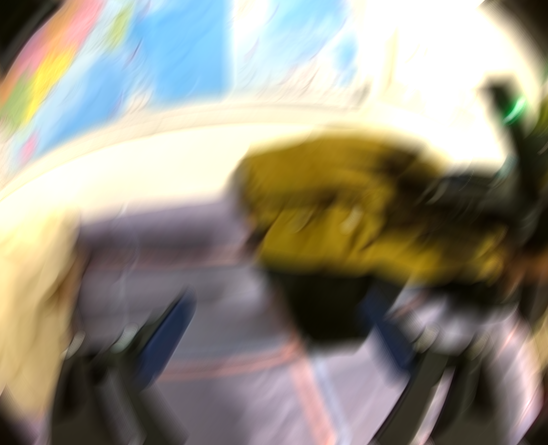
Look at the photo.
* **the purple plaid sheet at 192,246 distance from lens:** 24.8 cm.
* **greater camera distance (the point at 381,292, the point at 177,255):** The point at 177,255.
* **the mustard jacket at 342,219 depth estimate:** 18.4 cm.
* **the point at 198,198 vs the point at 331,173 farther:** The point at 198,198.
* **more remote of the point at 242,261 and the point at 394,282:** The point at 242,261.
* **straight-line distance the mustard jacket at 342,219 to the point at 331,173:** 4.3 cm.
